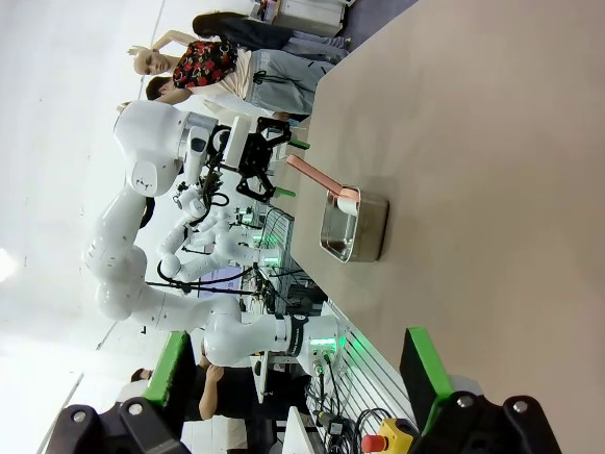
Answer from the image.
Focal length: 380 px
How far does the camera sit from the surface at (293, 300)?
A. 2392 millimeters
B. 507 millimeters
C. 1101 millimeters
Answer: A. 2392 millimeters
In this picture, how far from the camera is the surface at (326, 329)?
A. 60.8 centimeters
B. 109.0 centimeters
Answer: B. 109.0 centimeters
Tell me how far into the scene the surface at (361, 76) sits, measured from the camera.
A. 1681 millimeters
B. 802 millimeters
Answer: B. 802 millimeters
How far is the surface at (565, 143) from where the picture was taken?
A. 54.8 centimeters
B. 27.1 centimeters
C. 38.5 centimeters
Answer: B. 27.1 centimeters
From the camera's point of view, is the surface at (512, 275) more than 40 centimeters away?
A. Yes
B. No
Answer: B. No
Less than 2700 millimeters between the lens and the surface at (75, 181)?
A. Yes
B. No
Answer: B. No
